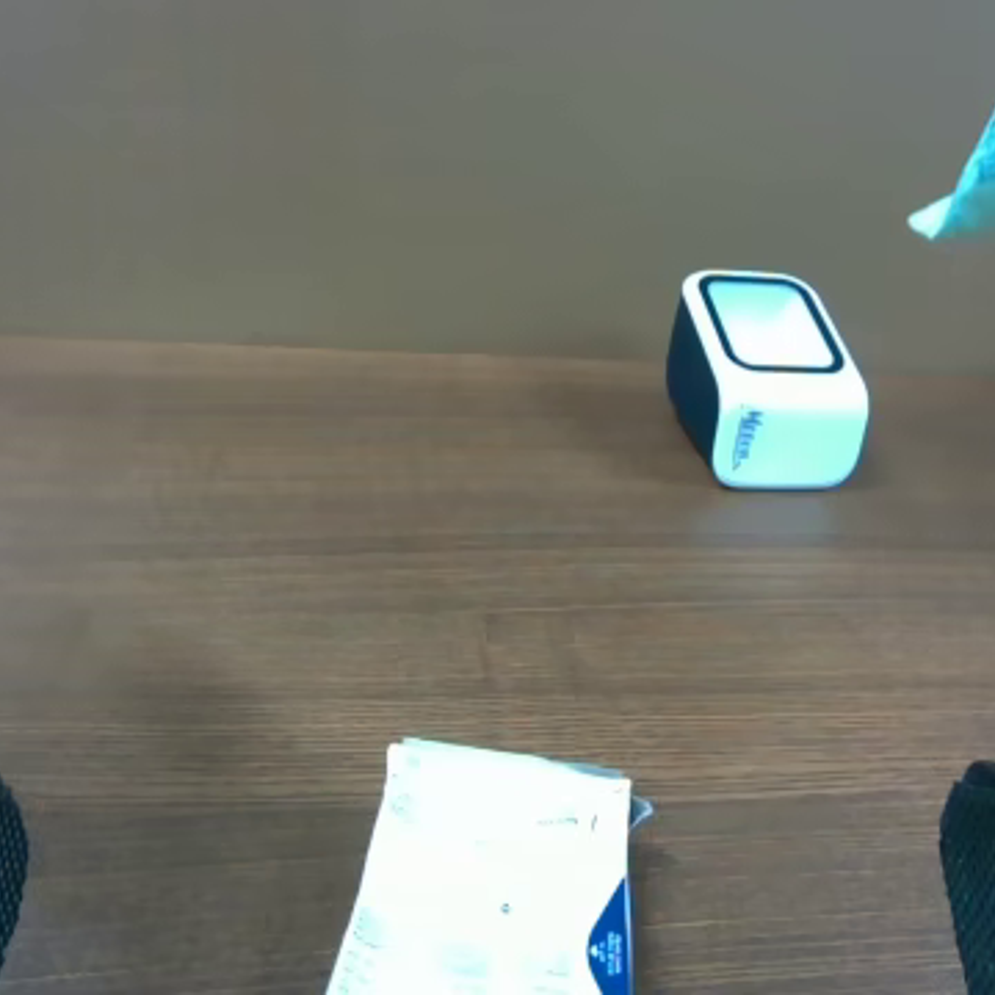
- Should the photographer's focus distance for the scanner at pixel (769,380) be set farther or nearer compared with that for the white packet at pixel (501,872)?
- farther
- Of right or left, which half of the picture contains the scanner at pixel (769,380)?
- right
- If you read the image row by row starting at the top edge, which of the white packet at pixel (501,872) or the scanner at pixel (769,380) comes up first?
- the scanner
- If x-coordinates increased from the right edge toward the left edge, would the white packet at pixel (501,872) have a higher x-coordinate than the scanner at pixel (769,380)?
- yes
